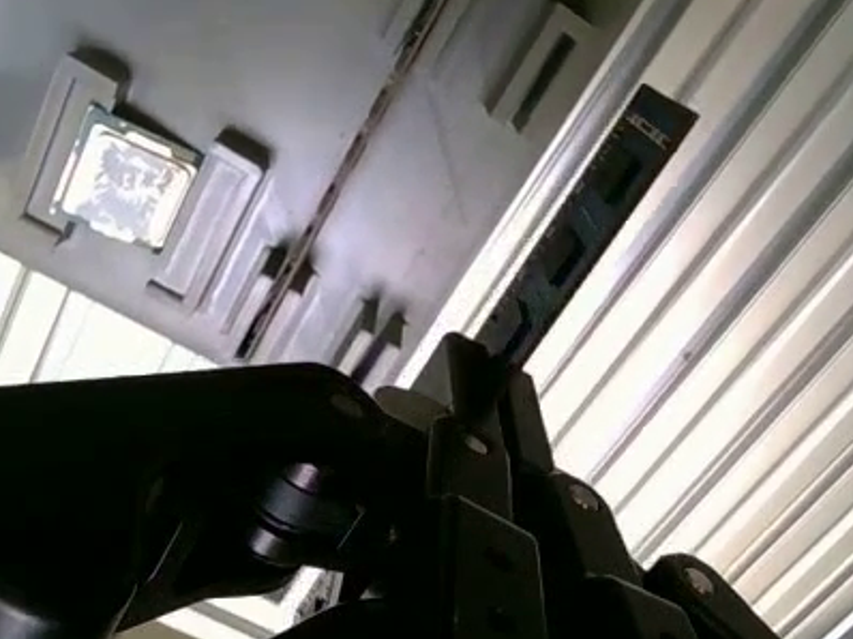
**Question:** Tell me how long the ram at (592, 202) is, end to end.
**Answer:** 5.1 centimeters

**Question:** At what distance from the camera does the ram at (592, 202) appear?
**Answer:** 14.1 centimeters

